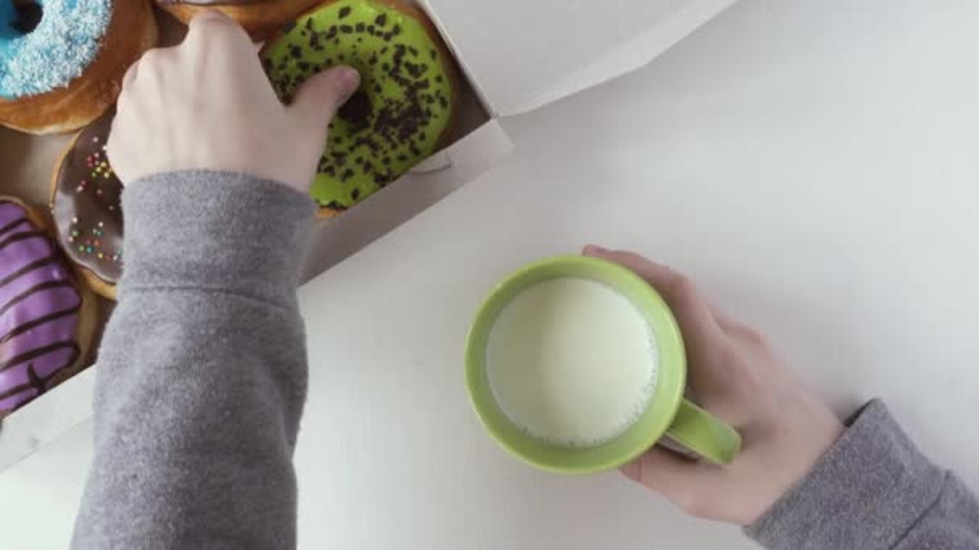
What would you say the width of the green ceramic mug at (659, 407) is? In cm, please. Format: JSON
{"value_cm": 8.2}
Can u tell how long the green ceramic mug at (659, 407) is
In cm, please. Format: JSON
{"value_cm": 11.5}
